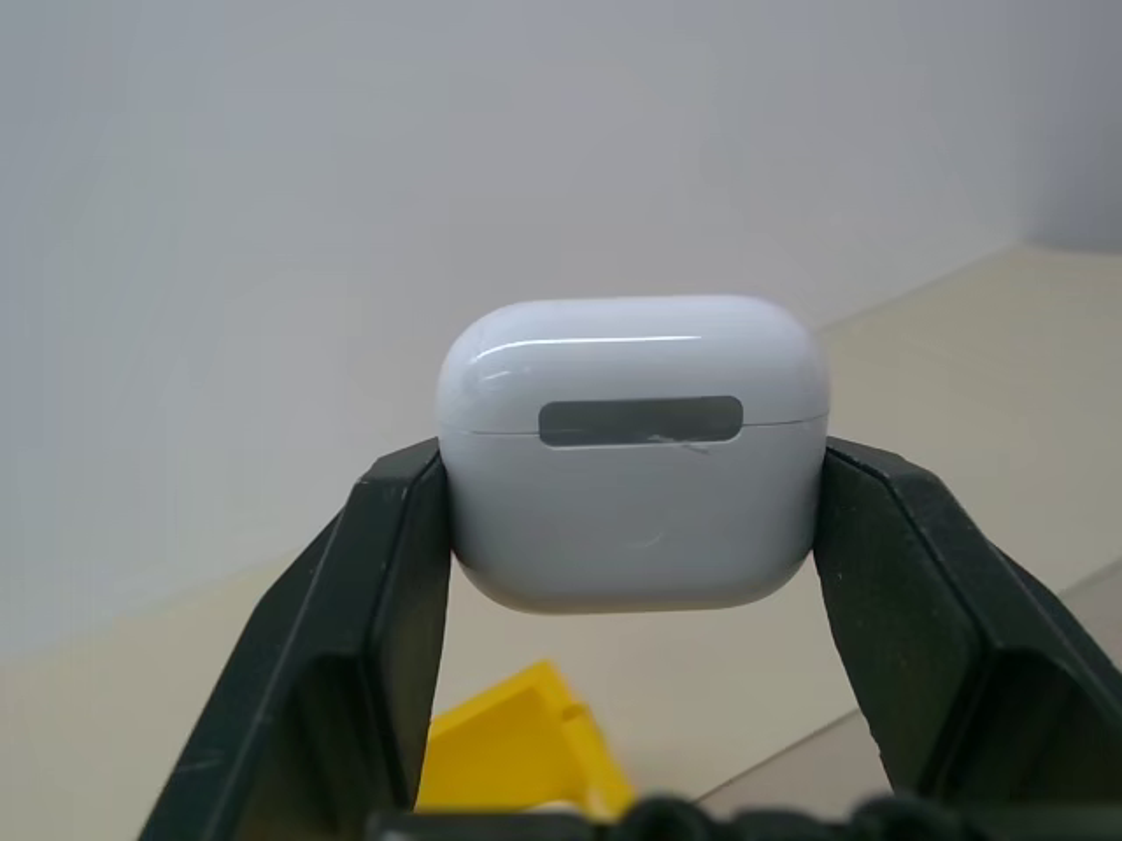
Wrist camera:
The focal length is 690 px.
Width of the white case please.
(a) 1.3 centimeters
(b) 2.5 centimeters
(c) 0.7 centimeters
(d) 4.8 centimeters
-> (d)
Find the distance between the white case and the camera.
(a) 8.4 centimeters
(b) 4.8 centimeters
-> (a)
